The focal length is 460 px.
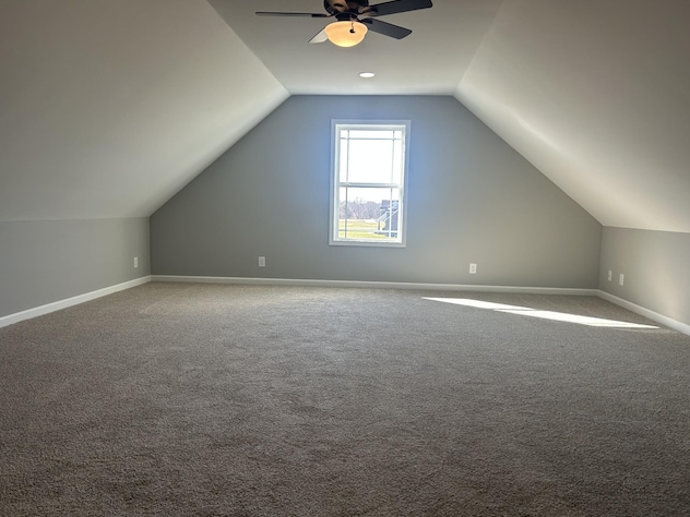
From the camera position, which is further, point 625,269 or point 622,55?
point 625,269

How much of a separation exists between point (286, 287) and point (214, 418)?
386 centimetres

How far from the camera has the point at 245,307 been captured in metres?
4.79

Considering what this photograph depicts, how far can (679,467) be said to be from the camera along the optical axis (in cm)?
186

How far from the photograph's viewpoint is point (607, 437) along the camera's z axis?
2.11 metres

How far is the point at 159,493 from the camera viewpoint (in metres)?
1.62

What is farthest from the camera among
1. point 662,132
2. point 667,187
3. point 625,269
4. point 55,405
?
point 625,269

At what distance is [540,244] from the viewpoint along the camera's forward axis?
587cm

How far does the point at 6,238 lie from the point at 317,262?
3.37 m

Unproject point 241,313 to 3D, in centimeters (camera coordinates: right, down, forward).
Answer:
(-100, 53, 448)

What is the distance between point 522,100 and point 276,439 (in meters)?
3.76

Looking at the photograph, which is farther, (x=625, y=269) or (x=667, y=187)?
(x=625, y=269)

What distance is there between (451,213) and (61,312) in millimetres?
4480

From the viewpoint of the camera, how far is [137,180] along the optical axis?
197 inches

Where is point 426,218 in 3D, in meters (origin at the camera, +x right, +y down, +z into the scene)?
(1.06, -0.52, 6.01)

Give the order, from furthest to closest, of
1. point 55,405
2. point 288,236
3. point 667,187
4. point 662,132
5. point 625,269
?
1. point 288,236
2. point 625,269
3. point 667,187
4. point 662,132
5. point 55,405

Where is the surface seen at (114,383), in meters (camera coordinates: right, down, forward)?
(-1.30, 0.71, 2.62)

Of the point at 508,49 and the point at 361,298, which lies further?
the point at 361,298

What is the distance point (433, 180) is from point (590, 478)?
4.57 m

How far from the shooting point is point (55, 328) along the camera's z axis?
377cm

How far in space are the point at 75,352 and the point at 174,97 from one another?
225cm

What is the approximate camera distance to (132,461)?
182 centimetres

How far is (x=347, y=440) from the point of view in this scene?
2027 mm
